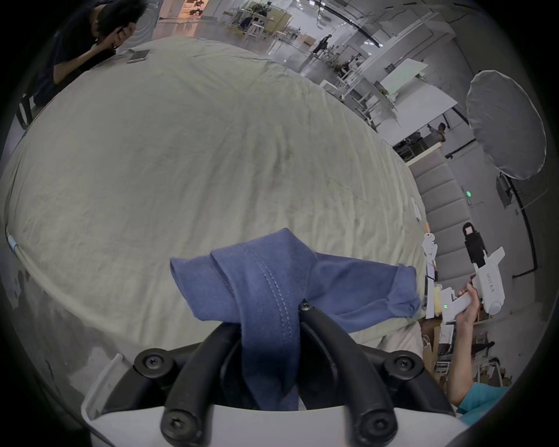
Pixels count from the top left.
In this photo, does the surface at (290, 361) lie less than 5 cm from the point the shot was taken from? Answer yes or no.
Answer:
No.
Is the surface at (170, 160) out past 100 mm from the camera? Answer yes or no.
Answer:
Yes.
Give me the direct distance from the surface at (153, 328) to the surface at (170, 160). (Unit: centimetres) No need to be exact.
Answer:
23 cm.
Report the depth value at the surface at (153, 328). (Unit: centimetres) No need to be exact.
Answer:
13 cm.
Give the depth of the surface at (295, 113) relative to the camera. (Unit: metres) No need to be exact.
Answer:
0.42 m.
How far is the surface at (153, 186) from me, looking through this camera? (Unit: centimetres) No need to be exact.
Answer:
18 cm.
